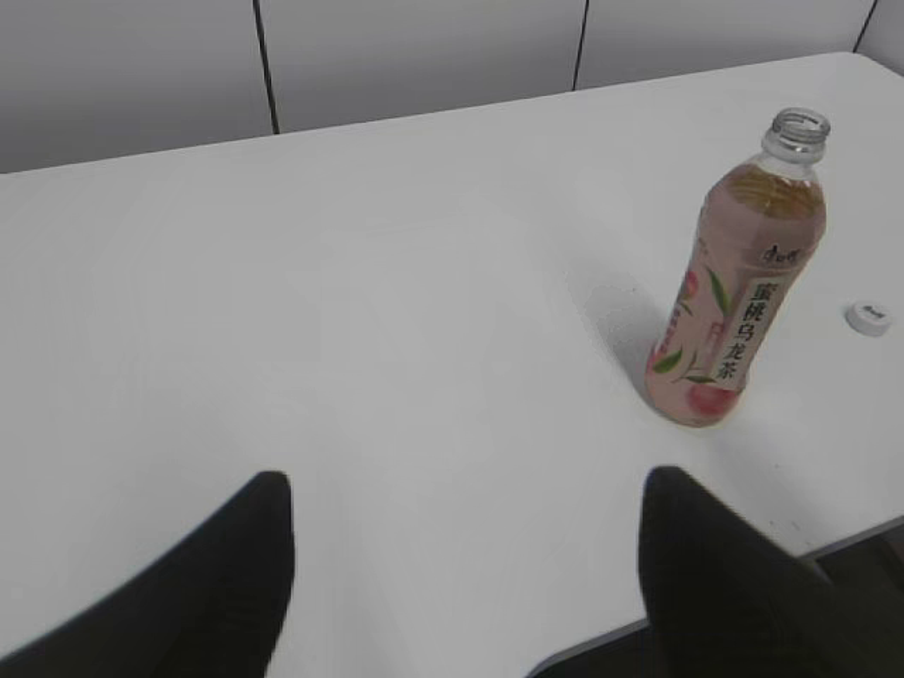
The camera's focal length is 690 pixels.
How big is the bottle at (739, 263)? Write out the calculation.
Physical span ~ 20.4 cm
Edge pixels: (665, 414), (815, 113)
Apparent span = sqrt((815 - 665)**2 + (414 - 113)**2) = 336 px
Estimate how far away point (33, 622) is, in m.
0.355
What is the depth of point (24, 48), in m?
0.646
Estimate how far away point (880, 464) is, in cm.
44.4
